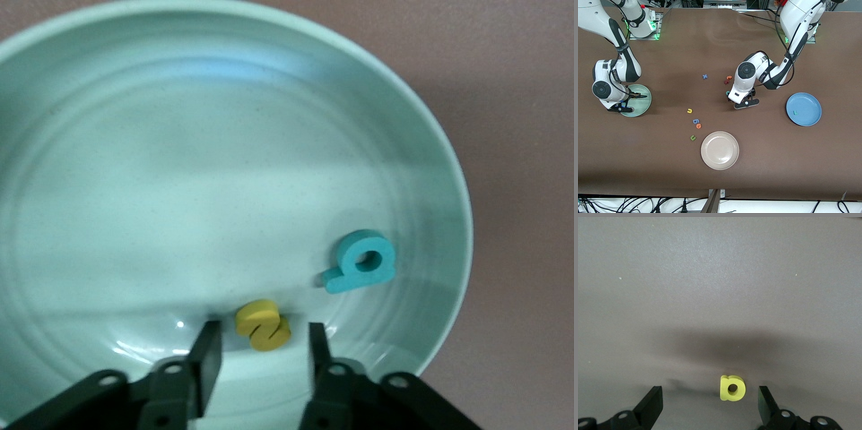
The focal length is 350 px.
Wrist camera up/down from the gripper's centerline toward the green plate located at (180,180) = up
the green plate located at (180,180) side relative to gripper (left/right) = left
